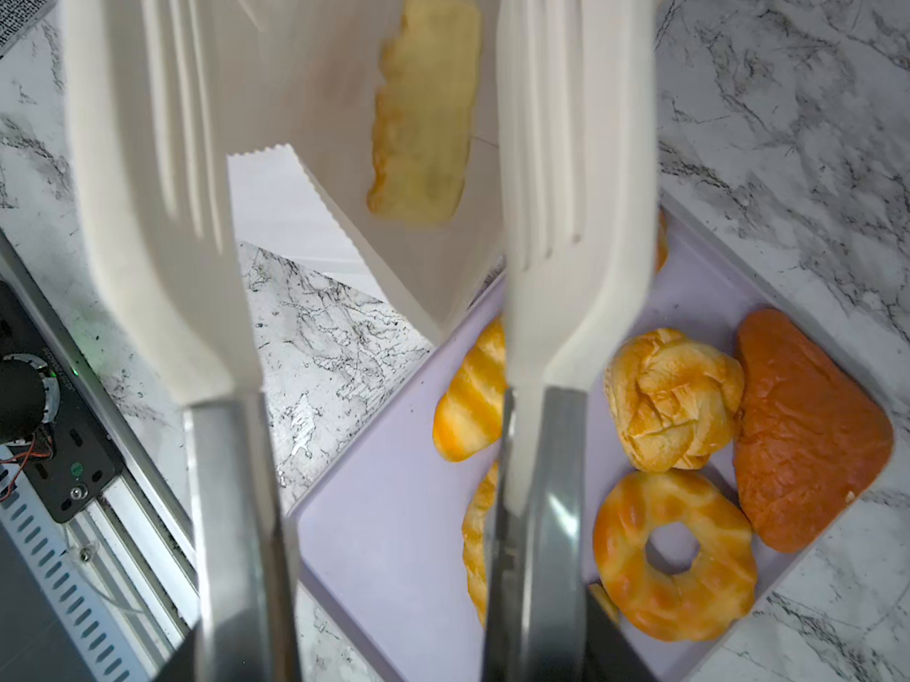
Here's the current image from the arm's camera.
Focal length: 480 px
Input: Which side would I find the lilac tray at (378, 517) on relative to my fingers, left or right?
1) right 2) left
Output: 2
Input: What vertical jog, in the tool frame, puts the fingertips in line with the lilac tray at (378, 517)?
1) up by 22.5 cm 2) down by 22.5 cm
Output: 2
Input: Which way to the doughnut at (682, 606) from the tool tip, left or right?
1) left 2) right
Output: 2
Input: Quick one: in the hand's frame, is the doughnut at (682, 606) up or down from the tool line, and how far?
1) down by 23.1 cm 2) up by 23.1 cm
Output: 1
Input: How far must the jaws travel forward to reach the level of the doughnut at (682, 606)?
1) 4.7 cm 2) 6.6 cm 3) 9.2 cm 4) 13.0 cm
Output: 4
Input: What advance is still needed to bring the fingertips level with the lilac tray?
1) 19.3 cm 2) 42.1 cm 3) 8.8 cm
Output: 1
